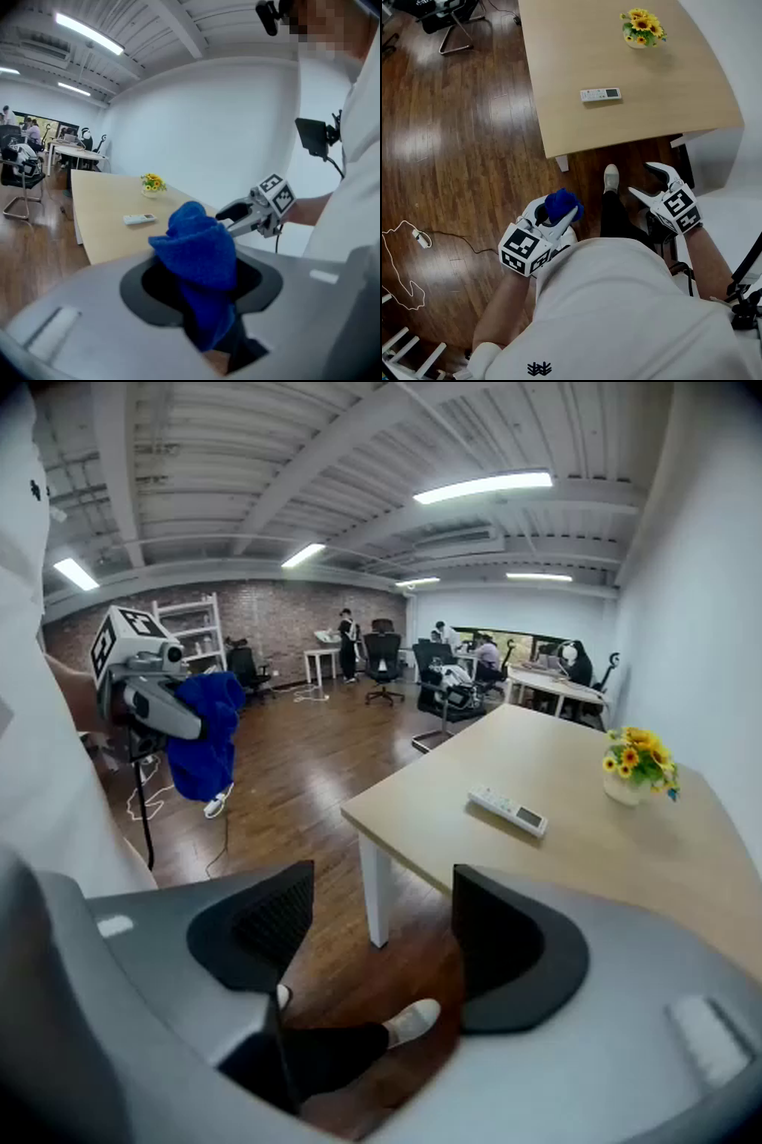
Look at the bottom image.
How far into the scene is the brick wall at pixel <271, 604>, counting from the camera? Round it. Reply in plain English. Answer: The brick wall at pixel <271, 604> has a depth from the camera of 350 cm.
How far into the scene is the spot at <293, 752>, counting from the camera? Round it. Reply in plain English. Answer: The spot at <293, 752> has a depth from the camera of 205 cm.
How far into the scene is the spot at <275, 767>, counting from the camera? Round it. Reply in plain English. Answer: The spot at <275, 767> has a depth from the camera of 181 cm.
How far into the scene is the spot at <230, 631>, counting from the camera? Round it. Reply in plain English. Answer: The spot at <230, 631> has a depth from the camera of 318 cm.
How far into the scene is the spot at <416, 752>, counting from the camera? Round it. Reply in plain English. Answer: The spot at <416, 752> has a depth from the camera of 204 cm.
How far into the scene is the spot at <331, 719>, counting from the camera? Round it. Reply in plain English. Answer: The spot at <331, 719> has a depth from the camera of 277 cm.
